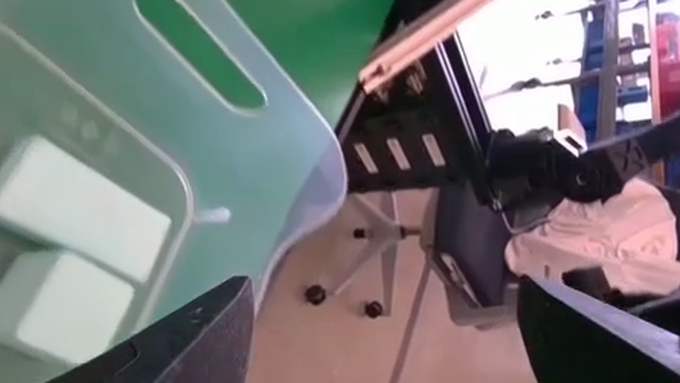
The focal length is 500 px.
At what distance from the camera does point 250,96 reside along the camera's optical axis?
0.639ft

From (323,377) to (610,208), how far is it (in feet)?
3.50

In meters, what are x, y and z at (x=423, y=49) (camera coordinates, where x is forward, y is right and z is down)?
(0.401, 0.066, -0.113)

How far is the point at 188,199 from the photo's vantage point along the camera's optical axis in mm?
234

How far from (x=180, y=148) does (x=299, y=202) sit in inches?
2.37

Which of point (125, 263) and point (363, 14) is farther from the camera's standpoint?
point (363, 14)

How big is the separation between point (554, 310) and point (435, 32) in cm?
34.8

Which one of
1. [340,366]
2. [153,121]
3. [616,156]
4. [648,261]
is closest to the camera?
[153,121]

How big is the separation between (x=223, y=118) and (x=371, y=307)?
1.72 m

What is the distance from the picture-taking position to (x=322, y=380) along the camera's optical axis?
160.6 cm

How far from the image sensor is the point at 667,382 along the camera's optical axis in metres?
0.06

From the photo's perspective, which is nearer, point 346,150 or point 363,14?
point 363,14

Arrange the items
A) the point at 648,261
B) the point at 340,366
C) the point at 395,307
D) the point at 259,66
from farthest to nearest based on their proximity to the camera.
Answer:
1. the point at 395,307
2. the point at 340,366
3. the point at 648,261
4. the point at 259,66

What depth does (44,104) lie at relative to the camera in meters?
0.19

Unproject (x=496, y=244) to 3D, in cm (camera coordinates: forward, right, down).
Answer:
(153.3, 48.6, 16.7)

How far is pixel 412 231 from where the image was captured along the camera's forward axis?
181.6 cm

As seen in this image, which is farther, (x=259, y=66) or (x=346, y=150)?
(x=346, y=150)

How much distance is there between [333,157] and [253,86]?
40mm

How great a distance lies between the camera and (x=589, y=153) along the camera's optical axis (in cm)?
52.5

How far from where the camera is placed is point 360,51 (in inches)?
15.18

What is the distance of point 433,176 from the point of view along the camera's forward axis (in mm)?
581

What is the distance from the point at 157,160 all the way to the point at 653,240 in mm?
1544

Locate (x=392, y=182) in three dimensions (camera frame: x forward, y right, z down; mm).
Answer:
(612, 65, -11)
